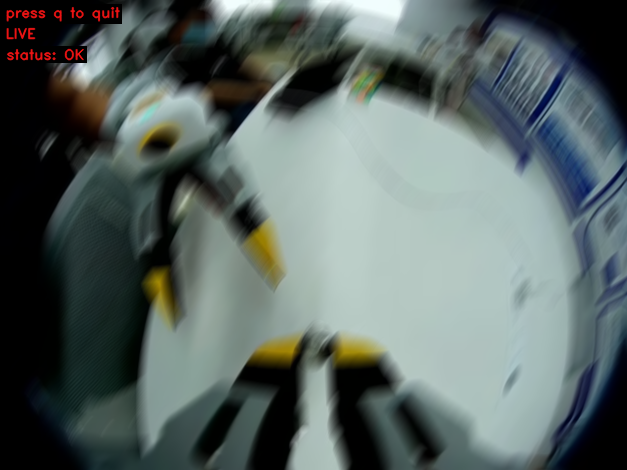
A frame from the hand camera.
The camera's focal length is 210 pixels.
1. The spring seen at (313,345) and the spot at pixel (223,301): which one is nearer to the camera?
the spring seen at (313,345)
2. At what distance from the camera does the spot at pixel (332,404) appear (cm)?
around 17.3 cm
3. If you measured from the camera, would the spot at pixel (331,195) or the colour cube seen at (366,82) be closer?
the spot at pixel (331,195)
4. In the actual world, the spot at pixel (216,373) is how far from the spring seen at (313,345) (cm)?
around 15.1 cm
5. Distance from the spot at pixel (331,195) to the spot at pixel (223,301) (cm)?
around 19.1 cm
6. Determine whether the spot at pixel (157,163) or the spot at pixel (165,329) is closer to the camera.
the spot at pixel (157,163)
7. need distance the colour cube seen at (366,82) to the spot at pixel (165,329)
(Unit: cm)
around 61.5 cm
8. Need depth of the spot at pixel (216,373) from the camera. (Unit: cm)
around 17.3 cm
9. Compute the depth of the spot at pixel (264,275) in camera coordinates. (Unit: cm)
around 22.4 cm
